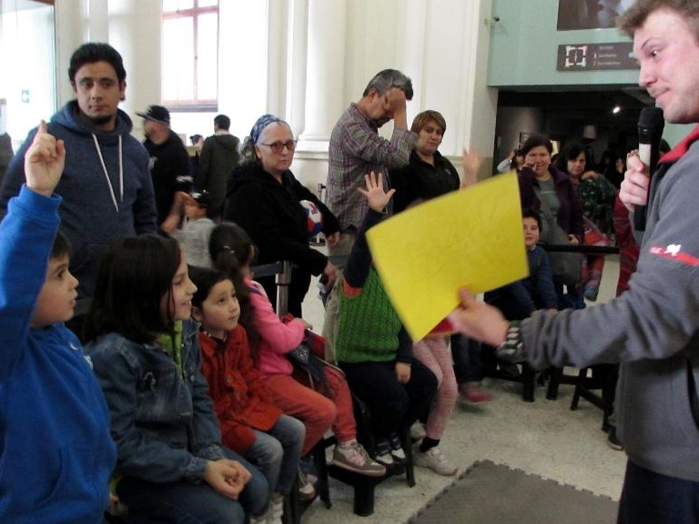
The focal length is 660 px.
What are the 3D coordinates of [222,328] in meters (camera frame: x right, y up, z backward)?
(-0.40, -0.21, -2.09)

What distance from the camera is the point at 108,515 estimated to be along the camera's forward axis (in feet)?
5.83

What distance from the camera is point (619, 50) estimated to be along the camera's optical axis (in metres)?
7.79

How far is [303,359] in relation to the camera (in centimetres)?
240

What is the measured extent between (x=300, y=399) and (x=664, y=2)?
1.64 metres

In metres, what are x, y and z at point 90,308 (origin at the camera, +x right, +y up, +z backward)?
(-0.71, -0.13, -1.82)

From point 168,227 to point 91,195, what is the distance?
2.29 ft

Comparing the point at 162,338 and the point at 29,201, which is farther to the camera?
the point at 162,338

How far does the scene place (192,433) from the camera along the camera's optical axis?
6.05 feet

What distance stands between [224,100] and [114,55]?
27.1ft

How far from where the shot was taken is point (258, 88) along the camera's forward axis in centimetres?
947

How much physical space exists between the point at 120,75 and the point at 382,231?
1709 mm

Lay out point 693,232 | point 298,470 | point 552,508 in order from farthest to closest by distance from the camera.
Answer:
point 552,508 → point 298,470 → point 693,232

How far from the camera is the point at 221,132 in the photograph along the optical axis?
724 centimetres

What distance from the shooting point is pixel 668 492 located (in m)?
1.18

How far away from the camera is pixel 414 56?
343 inches

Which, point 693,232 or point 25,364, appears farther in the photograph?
point 25,364

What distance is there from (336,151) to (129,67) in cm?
354

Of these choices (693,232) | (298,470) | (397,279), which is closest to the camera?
(693,232)

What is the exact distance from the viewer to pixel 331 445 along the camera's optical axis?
285 cm

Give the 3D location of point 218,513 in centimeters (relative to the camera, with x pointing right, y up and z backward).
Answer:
(-34, -65, -172)

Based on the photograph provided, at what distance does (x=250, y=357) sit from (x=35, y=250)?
3.58 ft

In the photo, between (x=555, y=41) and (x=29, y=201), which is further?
(x=555, y=41)
